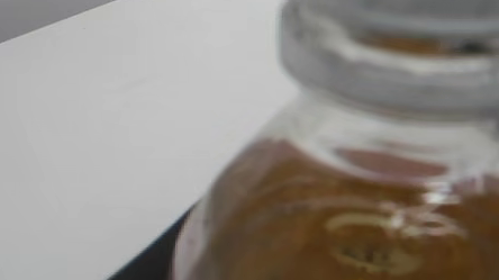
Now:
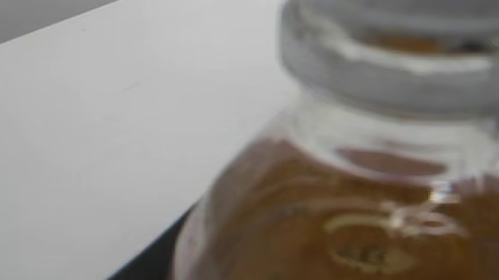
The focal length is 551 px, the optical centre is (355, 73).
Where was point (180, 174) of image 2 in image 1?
[180, 174]
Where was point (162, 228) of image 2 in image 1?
[161, 229]
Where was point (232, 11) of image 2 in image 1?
[232, 11]
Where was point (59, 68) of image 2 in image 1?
[59, 67]
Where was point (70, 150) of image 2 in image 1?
[70, 150]
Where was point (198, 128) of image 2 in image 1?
[198, 128]
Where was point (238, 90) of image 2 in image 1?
[238, 90]
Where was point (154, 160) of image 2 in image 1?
[154, 160]
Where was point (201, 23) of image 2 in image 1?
[202, 22]
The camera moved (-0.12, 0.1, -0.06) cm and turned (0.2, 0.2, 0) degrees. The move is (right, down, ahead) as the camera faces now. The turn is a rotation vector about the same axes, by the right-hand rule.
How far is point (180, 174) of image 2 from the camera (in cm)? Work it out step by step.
In image 1: (180, 174)
Lens distortion: small
With the camera's turn undone = (180, 174) rotated by (-0.2, -0.2, 0) degrees = (178, 176)
Parallax in x = 178 - 180 = -2 px, too small to triangulate
Estimated depth ≈ 35.1 cm
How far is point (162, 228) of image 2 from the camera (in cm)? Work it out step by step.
In image 1: (161, 229)
Lens distortion: small
With the camera's turn undone = (161, 229) rotated by (-0.2, -0.2, 0) degrees = (159, 231)
Parallax in x = 159 - 162 = -3 px, too small to triangulate
Estimated depth ≈ 30.8 cm
